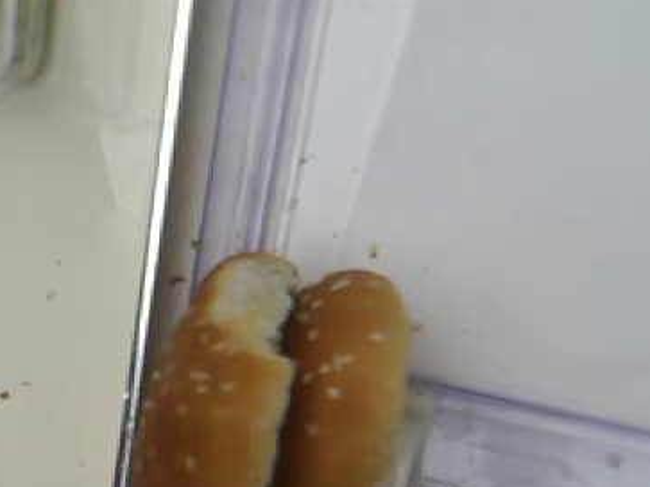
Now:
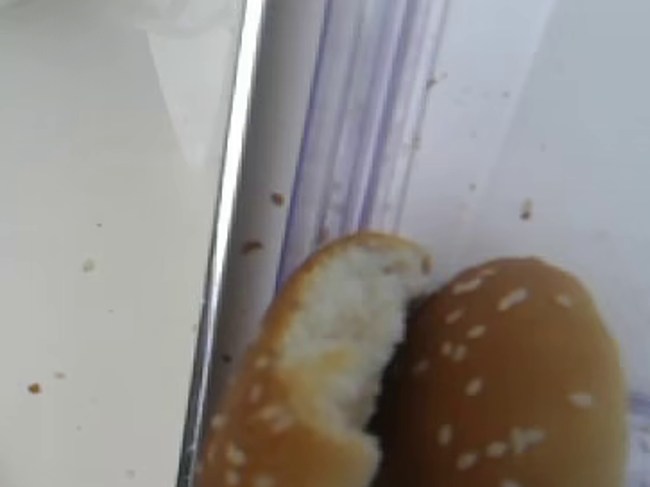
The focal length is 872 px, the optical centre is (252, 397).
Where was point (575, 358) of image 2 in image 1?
[375, 315]
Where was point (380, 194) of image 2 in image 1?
[270, 240]
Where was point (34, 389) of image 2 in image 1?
[4, 396]
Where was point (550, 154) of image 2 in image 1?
[388, 210]
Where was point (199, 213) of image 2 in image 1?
[138, 254]
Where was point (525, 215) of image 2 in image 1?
[372, 255]
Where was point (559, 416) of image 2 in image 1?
[362, 348]
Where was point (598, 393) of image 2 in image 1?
[388, 333]
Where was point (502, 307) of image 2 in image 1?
[333, 289]
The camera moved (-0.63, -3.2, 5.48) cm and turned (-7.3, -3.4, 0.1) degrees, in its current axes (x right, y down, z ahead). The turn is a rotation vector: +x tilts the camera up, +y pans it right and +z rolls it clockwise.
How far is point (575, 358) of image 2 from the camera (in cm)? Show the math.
In image 1: (375, 315)
Lens distortion: small
Without the rotation = (375, 315) rotated by (7.3, 3.4, -0.1) degrees = (431, 199)
Parallax in y = 199 − 358 = -159 px
Pixels from centre = 199 − 397 = -198 px
Depth = (focal length × move down − pixels from centre × move ahead) ÷ parallax = (872 × (-3.2) − (-198) × 5.48) ÷ (-159) = (-2790.4 − (-1085.04)) ÷ (-159) = -1705.36 ÷ (-159) = 10.7 cm
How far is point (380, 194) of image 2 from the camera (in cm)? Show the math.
In image 1: (270, 240)
Lens distortion: small
Without the rotation = (270, 240) rotated by (7.3, 3.4, -0.1) degrees = (323, 121)
Parallax in y = 121 − 194 = -73 px
Pixels from centre = 121 − 397 = -276 px
Depth = (focal length × move down − pixels from centre × move ahead) ÷ parallax = (872 × (-3.2) − (-276) × 5.48) ÷ (-73) = (-2790.4 − (-1512.48)) ÷ (-73) = -1277.92 ÷ (-73) = 17.5 cm
